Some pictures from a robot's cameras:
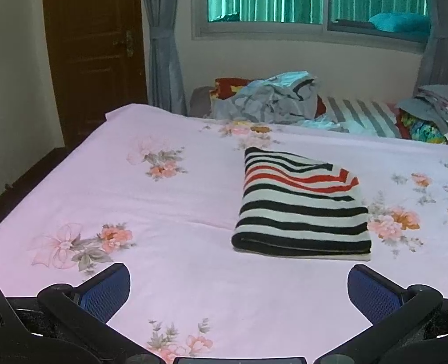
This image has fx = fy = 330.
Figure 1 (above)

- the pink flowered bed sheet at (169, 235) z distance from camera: 521 mm
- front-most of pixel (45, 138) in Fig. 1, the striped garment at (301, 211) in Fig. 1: the striped garment at (301, 211) in Fig. 1
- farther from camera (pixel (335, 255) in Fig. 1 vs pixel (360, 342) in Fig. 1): pixel (335, 255) in Fig. 1
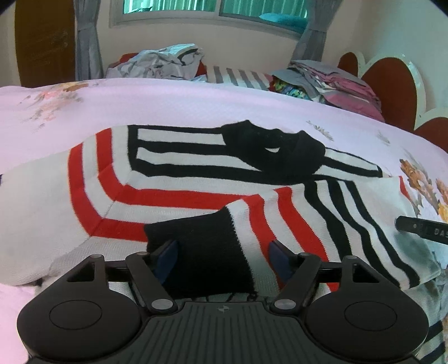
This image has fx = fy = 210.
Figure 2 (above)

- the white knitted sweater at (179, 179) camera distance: 208 mm
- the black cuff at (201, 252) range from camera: 149 mm
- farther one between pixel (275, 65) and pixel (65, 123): pixel (275, 65)
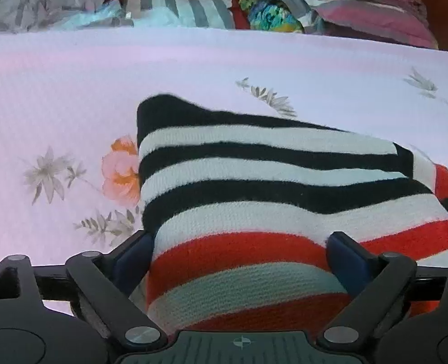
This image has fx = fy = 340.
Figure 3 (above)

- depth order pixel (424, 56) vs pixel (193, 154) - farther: pixel (424, 56)
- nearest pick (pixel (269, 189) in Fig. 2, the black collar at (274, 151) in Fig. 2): pixel (269, 189) in Fig. 2
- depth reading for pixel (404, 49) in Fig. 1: 1857 mm
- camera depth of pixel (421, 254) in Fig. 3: 144 mm
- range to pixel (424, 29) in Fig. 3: 804 mm
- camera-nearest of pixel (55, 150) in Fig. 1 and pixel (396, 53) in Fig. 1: pixel (396, 53) in Fig. 1
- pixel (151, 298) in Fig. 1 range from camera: 414 mm
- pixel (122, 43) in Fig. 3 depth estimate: 327 mm
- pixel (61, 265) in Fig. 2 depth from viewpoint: 124 mm
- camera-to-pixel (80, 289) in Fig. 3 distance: 80 mm
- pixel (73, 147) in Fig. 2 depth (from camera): 208 mm
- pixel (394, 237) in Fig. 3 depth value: 151 mm
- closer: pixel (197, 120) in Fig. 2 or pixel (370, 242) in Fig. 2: pixel (370, 242) in Fig. 2
